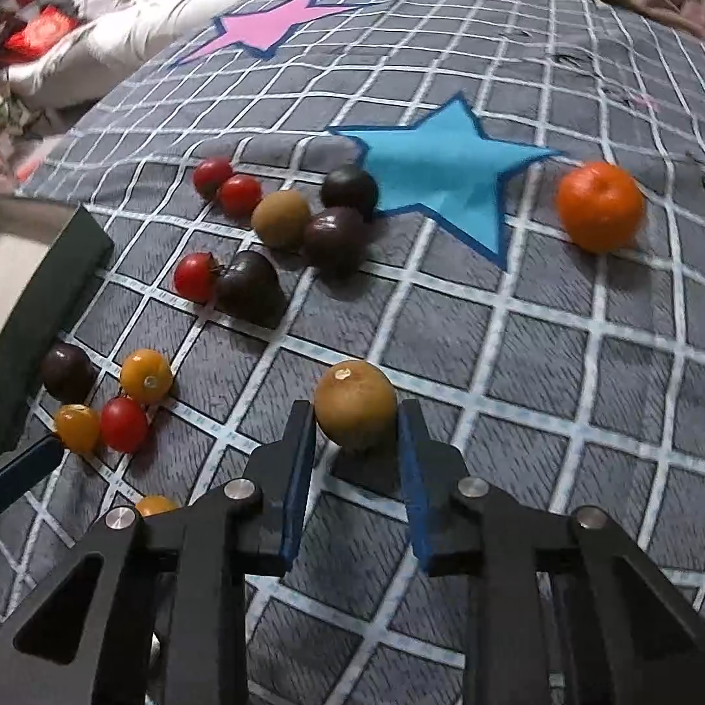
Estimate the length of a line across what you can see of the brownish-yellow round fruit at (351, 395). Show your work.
Real size ≈ 2.7 cm
Endpoints: (336, 364), (375, 445)
Size in the image = √((375 - 336)² + (445 - 364)²) = 90 px
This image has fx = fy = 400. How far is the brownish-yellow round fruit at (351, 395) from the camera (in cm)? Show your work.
Depth = focal length × real size / size in the image = 400 × 2.7 / 90 = 12.0 cm
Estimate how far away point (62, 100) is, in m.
1.544
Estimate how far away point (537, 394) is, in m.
0.127
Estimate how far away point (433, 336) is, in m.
0.145
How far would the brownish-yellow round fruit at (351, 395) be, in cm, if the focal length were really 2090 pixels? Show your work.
Depth = focal length × real size / size in the image = 2090 × 2.7 / 90 = 62.7 cm
